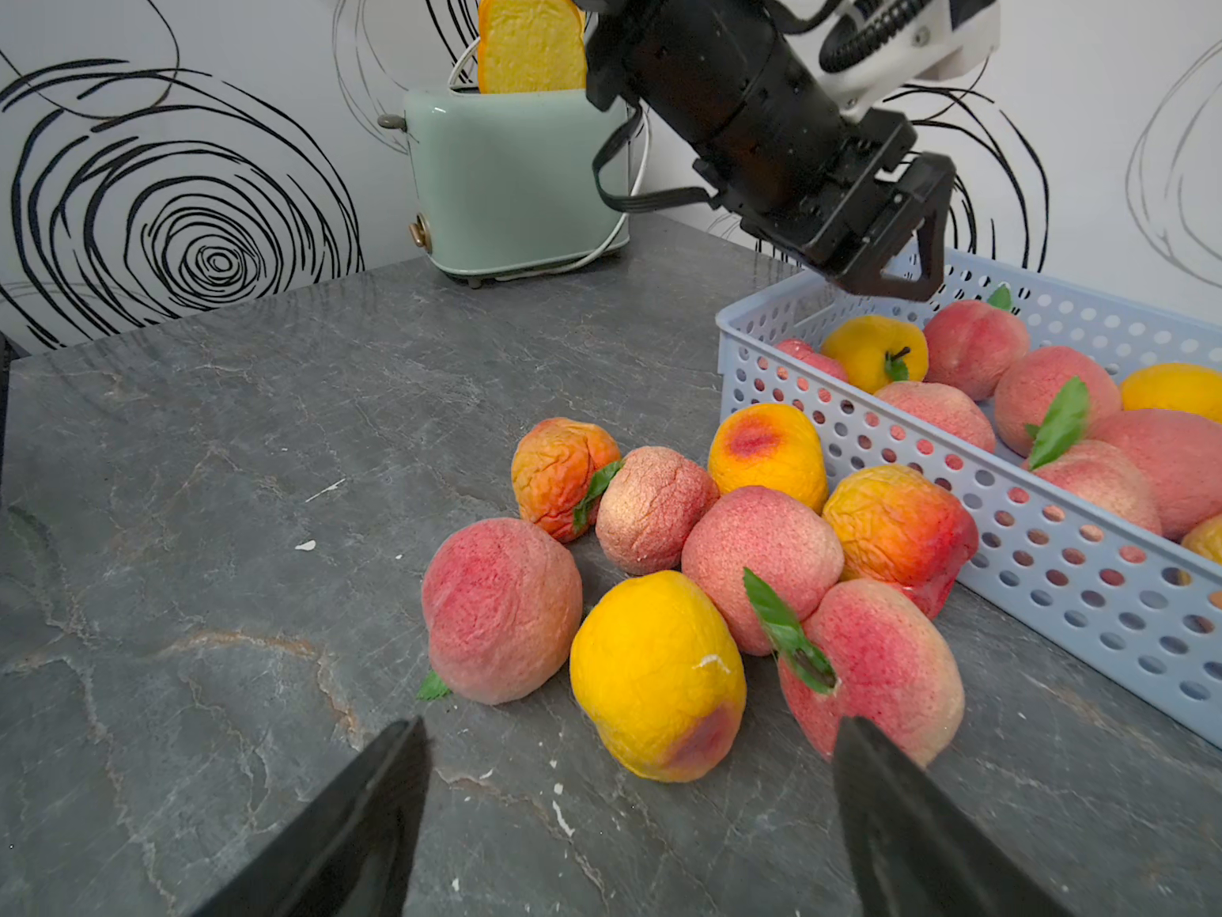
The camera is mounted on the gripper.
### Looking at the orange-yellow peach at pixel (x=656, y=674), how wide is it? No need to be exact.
I'd estimate 6 cm.

